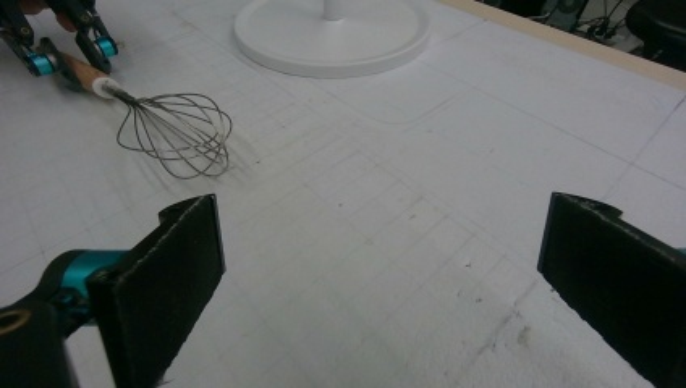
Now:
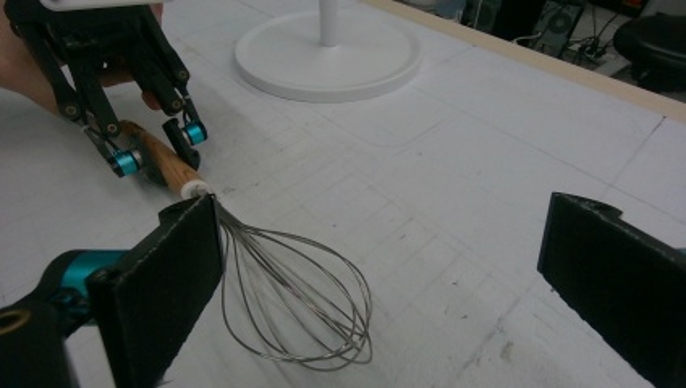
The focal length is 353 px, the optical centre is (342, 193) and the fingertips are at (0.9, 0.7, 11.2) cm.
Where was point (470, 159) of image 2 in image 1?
[482, 136]
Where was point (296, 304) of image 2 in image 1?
[301, 287]
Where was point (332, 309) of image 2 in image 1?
[339, 292]
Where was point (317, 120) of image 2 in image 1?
[321, 96]
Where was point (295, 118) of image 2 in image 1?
[297, 94]
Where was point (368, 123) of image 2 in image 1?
[374, 99]
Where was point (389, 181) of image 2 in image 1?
[397, 159]
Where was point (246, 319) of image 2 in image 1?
[245, 303]
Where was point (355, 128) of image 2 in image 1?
[360, 104]
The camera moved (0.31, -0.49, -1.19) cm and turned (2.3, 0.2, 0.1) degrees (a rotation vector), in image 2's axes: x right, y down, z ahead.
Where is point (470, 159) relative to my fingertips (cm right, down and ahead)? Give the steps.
Match in image 1: (482, 136)
Lens distortion: small
Corrected for the turn = (482, 136) rotated by (-2.3, -0.2, -0.1) degrees = (480, 150)
Shift in x = 480 - 470 = 10 px
Pixels from centre = 480 - 342 = 138 px
Depth = (focal length * move right - pixels from centre * move ahead) / shift = (353 * 0.31 - 138 * (-1.19)) / 10 = (109.43 - (-164.22)) / 10 = 273.65 / 10 = 27.4 cm
Right of the camera = (x - centre x) * depth / focal length = (470 - 342) * 27.4 / 353 = 9.9 cm
Down from the camera = (y - centre y) * depth / focal length = (159 - 193) * 27.4 / 353 = -2.6 cm
Offset = (right, down, depth) - fingertips = (9.9, -2.6, 27.4) - (0.9, 0.7, 11.2) = (9.0, -3.3, 16.2) cm
Between the fingers? no
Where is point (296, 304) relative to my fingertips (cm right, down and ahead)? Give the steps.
Match in image 1: (301, 287)
Lens distortion: small
Corrected for the turn = (301, 287) rotated by (-2.3, -0.2, -0.1) degrees = (299, 302)
Shift in x = 299 - 296 = 3 px, too small to triangulate
Depth ≈ 18.9 cm
Right of the camera = (x - centre x) * depth / focal length = (296 - 342) * 18.9 / 353 = -2.5 cm
Down from the camera = (y - centre y) * depth / focal length = (304 - 193) * 18.9 / 353 = 5.9 cm
Offset = (right, down, depth) - fingertips = (-2.5, 5.9, 18.9) - (0.9, 0.7, 11.2) = (-3.4, 5.2, 7.7) cm
Between the fingers? no
